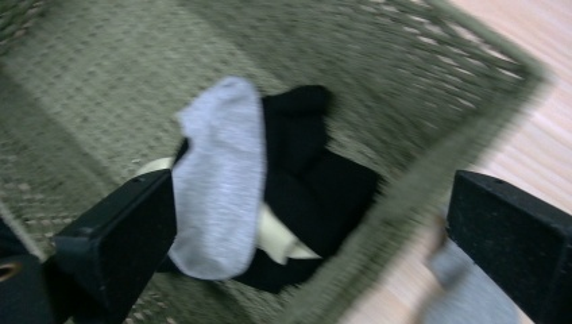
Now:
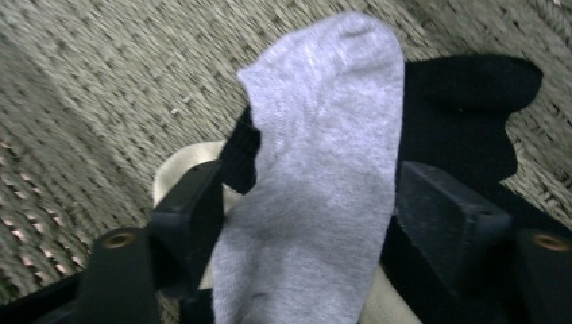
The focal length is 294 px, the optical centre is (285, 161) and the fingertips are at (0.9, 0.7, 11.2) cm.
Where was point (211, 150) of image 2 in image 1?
[168, 161]
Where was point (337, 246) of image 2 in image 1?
[235, 192]
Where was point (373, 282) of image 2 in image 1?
[260, 213]
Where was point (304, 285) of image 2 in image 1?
[220, 220]
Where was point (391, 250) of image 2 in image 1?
[270, 193]
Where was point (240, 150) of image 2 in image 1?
[183, 155]
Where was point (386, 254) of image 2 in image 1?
[267, 196]
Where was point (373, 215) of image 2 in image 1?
[252, 173]
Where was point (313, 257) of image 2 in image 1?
[222, 201]
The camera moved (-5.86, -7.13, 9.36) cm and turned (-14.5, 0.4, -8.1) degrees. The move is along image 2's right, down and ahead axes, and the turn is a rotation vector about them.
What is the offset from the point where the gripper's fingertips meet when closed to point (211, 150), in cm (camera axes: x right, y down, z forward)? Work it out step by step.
Same point in image 1: (168, 161)
Lens distortion: small
Corrected for the turn = (168, 161) rotated by (14.5, -0.4, 8.1) degrees = (167, 67)
Shift in y = 67 − 150 = -83 px
Pixels from centre = 67 − 161 = -94 px
Depth = (focal length × move down − pixels from centre × move ahead) / shift = (294 × (-7.13) − (-94) × 9.36) / (-83) = (-2096.22 − (-879.84)) / (-83) = -1216.38 / (-83) = 14.7 cm
Right of the camera = (x − centre x) × depth / focal length = (211 − 285) × 14.7 / 294 = -3.7 cm
Down from the camera = (y − centre y) × depth / focal length = (150 − 161) × 14.7 / 294 = -0.5 cm
Offset = (right, down, depth) − fingertips = (-3.7, -0.5, 14.7) − (0.9, 0.7, 11.2) = (-4.6, -1.2, 3.5) cm
If I closed now, would that point be between the fingertips? no
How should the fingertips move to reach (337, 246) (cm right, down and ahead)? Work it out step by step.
Same point in image 1: (235, 192)
Lens distortion: small
Corrected for the turn = (235, 192) rotated by (14.5, -0.4, 8.1) degrees = (234, 110)
Shift in y = 110 − 246 = -136 px
Pixels from centre = 110 − 161 = -51 px
Depth = (focal length × move down − pixels from centre × move ahead) / shift = (294 × (-7.13) − (-51) × 9.36) / (-136) = (-2096.22 − (-477.36)) / (-136) = -1618.86 / (-136) = 11.9 cm
Right of the camera = (x − centre x) × depth / focal length = (337 − 285) × 11.9 / 294 = 2.1 cm
Down from the camera = (y − centre y) × depth / focal length = (246 − 161) × 11.9 / 294 = 3.4 cm
Offset = (right, down, depth) − fingertips = (2.1, 3.4, 11.9) − (0.9, 0.7, 11.2) = (1.2, 2.7, 0.7) cm
If I closed now, would that point be between the fingertips? no
